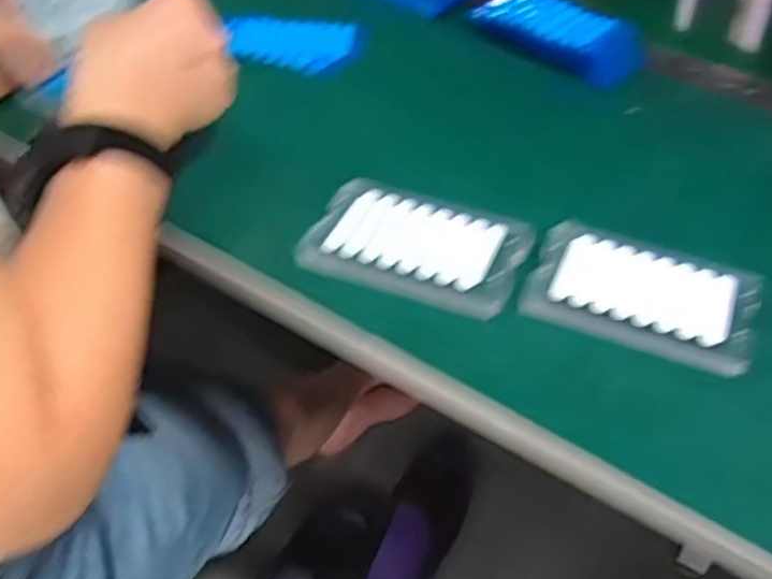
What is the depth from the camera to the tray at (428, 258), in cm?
43.7
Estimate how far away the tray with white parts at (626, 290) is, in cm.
41.6
